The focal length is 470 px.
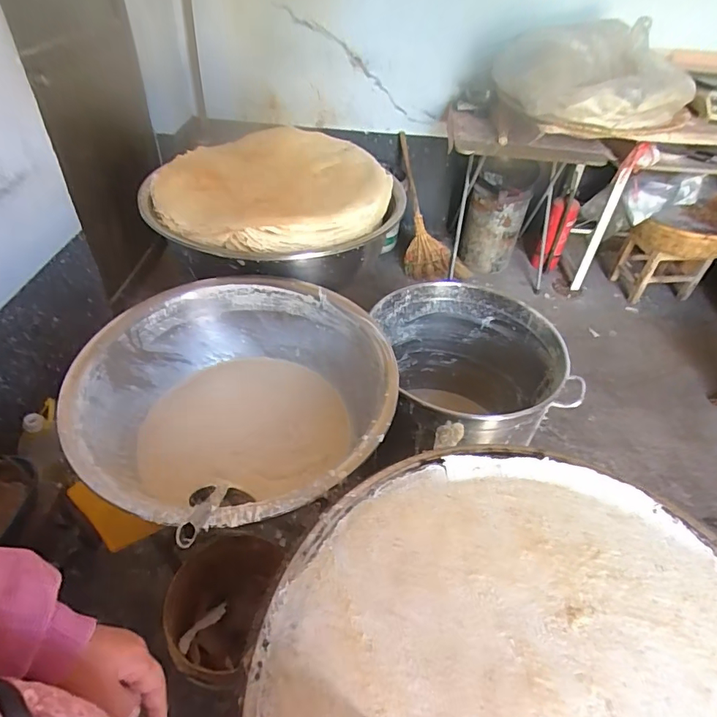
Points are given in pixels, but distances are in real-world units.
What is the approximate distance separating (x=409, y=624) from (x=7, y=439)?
46.78 inches

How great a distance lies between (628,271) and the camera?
232.7 cm

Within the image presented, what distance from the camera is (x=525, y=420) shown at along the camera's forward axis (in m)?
1.07

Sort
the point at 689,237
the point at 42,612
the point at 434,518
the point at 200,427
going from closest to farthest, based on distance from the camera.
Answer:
1. the point at 42,612
2. the point at 434,518
3. the point at 200,427
4. the point at 689,237

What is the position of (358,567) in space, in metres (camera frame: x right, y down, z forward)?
(0.000, 0.248, 0.557)

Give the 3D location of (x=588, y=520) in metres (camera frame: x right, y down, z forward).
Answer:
(0.302, 0.212, 0.616)

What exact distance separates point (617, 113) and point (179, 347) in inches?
63.19

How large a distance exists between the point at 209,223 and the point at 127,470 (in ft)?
1.74

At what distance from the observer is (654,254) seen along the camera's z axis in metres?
2.11

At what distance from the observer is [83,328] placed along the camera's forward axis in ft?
4.98

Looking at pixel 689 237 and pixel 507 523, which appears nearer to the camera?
pixel 507 523

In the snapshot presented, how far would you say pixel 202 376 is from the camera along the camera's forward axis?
1046 millimetres

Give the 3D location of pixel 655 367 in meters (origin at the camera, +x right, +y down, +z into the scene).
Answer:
(1.246, 0.038, 1.968)

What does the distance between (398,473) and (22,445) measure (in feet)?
3.61

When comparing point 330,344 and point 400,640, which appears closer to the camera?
point 400,640

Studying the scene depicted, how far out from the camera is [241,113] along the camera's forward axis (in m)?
2.59

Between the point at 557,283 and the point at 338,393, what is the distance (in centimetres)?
179.7

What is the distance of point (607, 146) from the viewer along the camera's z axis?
1827mm

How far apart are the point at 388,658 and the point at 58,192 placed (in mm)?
1538

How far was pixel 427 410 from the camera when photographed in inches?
41.83

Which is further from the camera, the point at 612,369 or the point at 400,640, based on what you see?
the point at 612,369

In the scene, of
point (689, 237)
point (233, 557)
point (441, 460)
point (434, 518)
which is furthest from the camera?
point (689, 237)

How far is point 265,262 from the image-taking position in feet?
3.39
